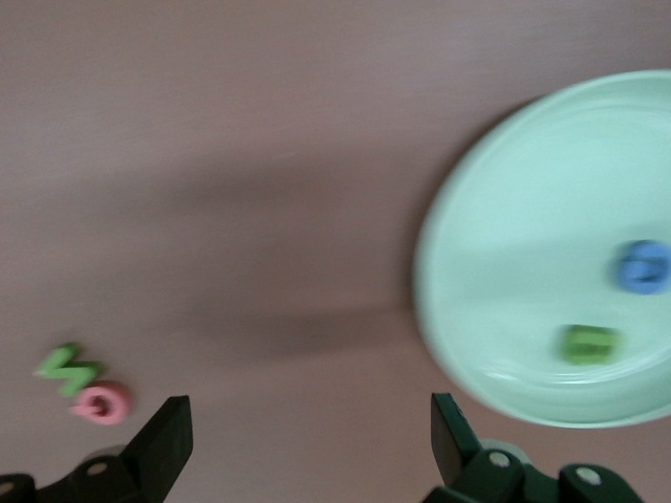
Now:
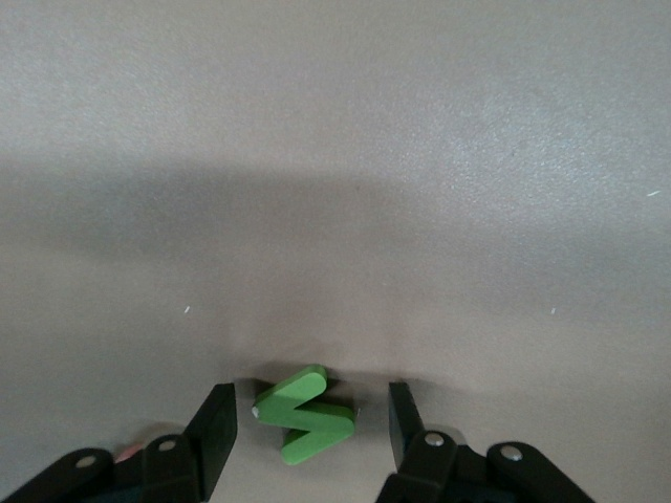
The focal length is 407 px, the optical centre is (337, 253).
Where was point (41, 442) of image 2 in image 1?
[44, 397]
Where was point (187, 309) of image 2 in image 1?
[79, 302]
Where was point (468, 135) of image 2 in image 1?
[173, 156]
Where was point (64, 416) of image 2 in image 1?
[48, 379]
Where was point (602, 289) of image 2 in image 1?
[289, 216]
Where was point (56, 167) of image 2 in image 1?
out of view
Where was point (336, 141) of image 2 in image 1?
[107, 185]
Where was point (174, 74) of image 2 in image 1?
[10, 179]
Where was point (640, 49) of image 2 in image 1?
[240, 73]
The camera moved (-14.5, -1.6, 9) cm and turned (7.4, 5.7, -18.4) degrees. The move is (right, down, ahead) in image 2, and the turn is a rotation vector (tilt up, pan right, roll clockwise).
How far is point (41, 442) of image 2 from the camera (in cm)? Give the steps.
In image 1: (44, 397)
Lens distortion: small
Corrected for the turn = (44, 397) rotated by (-7.4, -5.7, 18.4) degrees = (-82, 351)
Disparity in x = -82 - 41 = -123 px
Pixels from centre = -82 - 337 = -419 px
Depth = (focal length * move right - pixels from centre * move ahead) / disparity = (407 * (-14.5) - (-419) * 9) / (-123) = (-5901.5 - (-3771)) / (-123) = -2130.5 / (-123) = 17.3 cm
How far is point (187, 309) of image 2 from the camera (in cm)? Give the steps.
In image 1: (79, 302)
Lens distortion: small
Corrected for the turn = (79, 302) rotated by (-7.4, -5.7, 18.4) degrees = (4, 262)
Disparity in x = 4 - 187 = -183 px
Pixels from centre = 4 - 337 = -333 px
Depth = (focal length * move right - pixels from centre * move ahead) / disparity = (407 * (-14.5) - (-333) * 9) / (-183) = (-5901.5 - (-2997)) / (-183) = -2904.5 / (-183) = 15.9 cm
